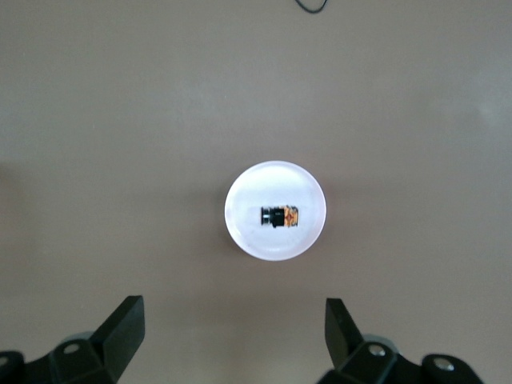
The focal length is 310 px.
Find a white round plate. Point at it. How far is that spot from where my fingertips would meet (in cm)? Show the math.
Where the fingertips would meet: at (237, 306), depth ~ 16.4 cm
White round plate: at (270, 184), depth ~ 57.2 cm
Forward = object depth - fingertip depth = 57.2 - 16.4 = 40.8 cm
Right of the fingertips ~ 3.4 cm
Down from the fingertips ~ -7.6 cm
Distance = sqrt(forward**2 + right**2 + down**2) = sqrt(40.8**2 + 3.4**2 + (-7.6)**2) = 41.6 cm
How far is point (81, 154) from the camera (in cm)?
55.9
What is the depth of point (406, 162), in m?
0.577
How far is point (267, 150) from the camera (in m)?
0.567
